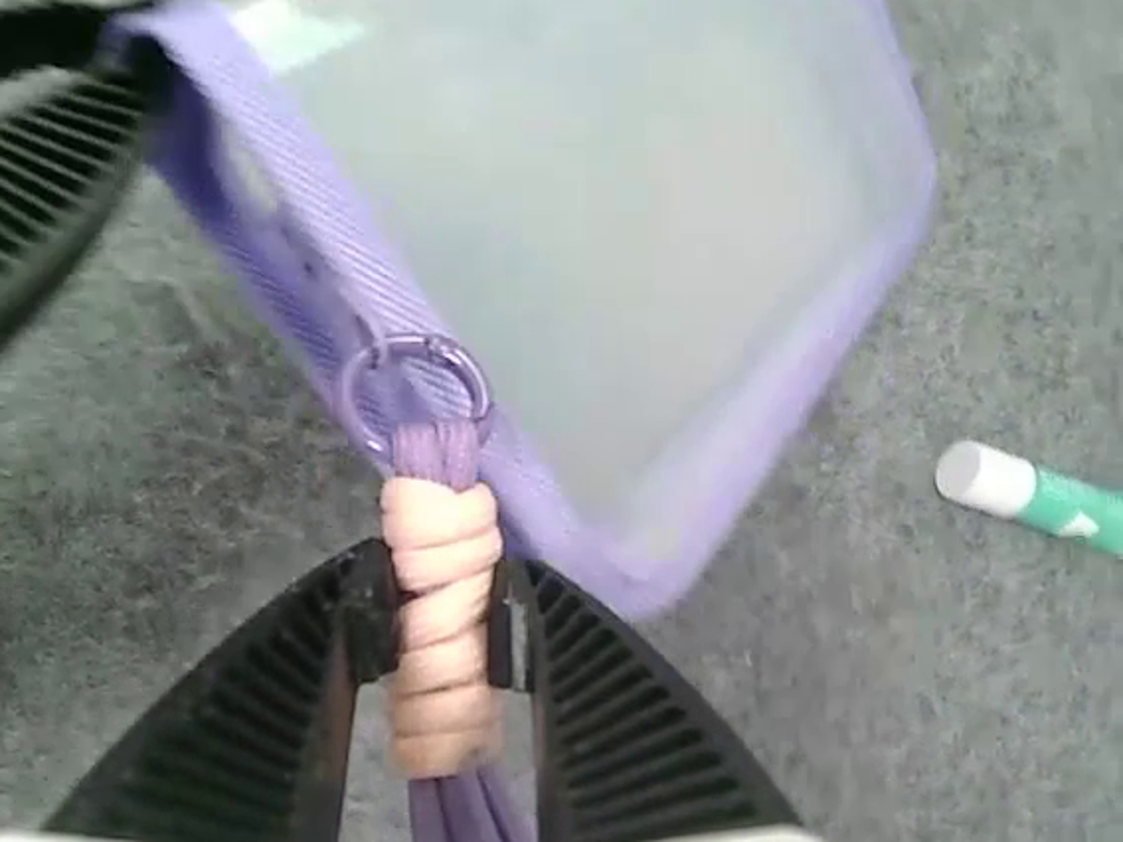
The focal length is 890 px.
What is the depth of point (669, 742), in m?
0.092
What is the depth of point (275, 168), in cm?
14.0
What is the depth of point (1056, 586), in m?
0.296
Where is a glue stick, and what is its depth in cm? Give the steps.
Pixel: (1035, 495)
Edge pixels: (1025, 524), (1043, 470)
Apparent size = √((1043 - 1025)² + (524 - 470)²) = 57 px
Real size ≈ 1.8 cm
Depth = focal length · real size / apparent size = 890 · 1.8 / 57 = 28.1 cm
